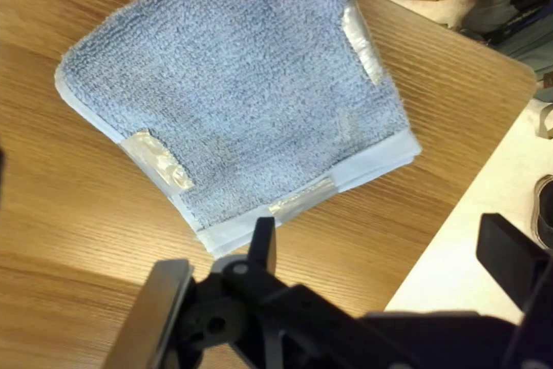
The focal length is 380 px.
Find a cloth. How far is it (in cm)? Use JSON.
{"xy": [232, 78], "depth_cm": 23.9}
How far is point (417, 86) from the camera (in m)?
0.261
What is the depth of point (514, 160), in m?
1.089
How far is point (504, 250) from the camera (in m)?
0.141
